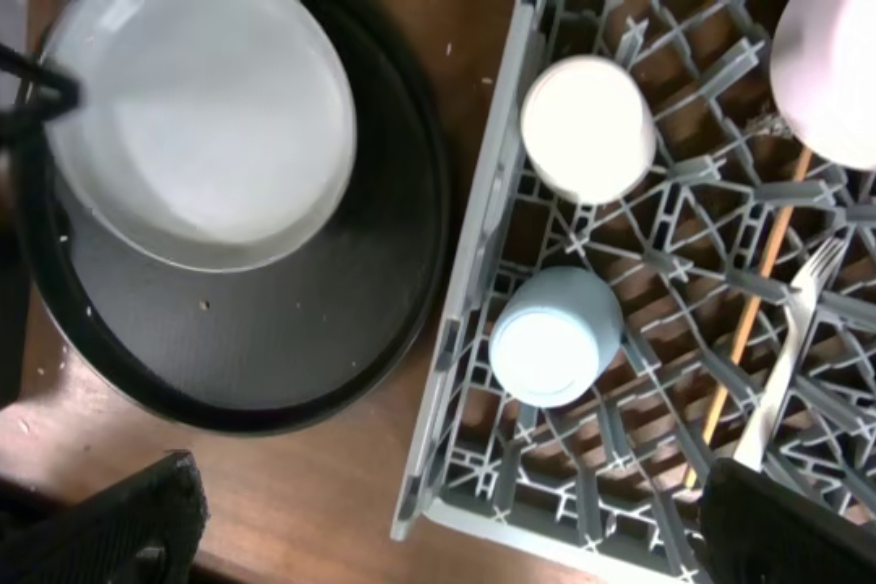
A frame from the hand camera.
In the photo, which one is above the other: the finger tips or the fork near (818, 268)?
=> The fork near (818, 268).
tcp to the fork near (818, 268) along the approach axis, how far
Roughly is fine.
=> 22 cm.
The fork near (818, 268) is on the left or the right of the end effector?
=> Right.
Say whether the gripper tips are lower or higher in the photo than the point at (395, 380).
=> Lower.
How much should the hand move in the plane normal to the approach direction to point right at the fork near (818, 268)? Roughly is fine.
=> 22 cm to the right, 5 cm down.
